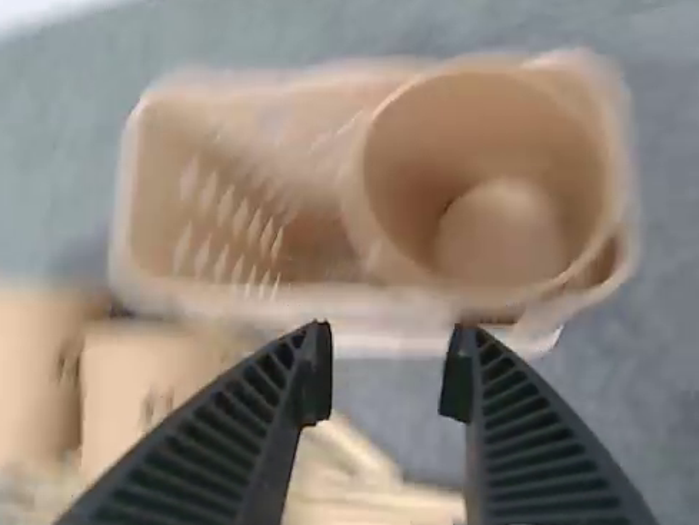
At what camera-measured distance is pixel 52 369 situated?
1.064ft

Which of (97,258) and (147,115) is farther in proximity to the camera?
(97,258)

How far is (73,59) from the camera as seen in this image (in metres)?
0.42

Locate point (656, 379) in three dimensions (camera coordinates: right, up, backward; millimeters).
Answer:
(145, -55, -301)

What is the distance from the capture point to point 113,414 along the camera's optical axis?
28.6 centimetres

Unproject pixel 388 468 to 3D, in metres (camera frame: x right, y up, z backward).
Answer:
(0.019, -0.099, -0.316)

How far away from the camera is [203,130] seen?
226mm

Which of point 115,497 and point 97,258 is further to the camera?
point 97,258

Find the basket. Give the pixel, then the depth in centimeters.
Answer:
[233,221], 26.2 centimeters

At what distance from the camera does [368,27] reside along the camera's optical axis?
38.0cm

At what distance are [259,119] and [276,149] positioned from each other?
2.2 centimetres

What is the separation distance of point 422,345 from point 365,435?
5.2cm

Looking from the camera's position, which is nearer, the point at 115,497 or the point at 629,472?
the point at 115,497

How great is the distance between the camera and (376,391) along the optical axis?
1.072 ft

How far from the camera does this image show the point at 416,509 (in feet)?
1.01

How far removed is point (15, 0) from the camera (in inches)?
16.36

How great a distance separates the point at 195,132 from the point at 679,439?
0.25m

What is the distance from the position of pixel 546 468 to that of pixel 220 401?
0.169 feet
